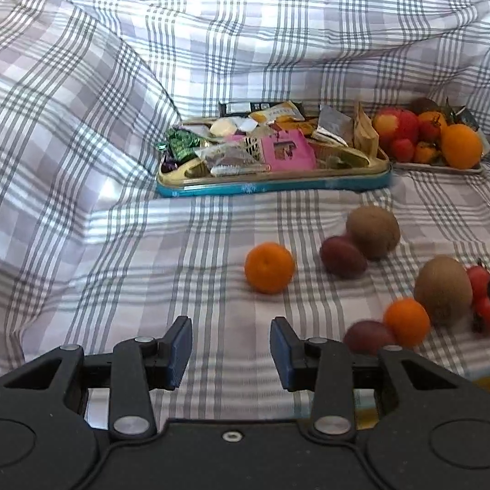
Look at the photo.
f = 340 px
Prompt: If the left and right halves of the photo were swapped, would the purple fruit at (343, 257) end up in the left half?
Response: Yes.

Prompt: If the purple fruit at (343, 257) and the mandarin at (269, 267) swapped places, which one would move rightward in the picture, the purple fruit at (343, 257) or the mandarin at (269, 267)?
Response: The mandarin.

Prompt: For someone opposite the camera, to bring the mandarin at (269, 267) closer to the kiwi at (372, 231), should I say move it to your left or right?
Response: Left.

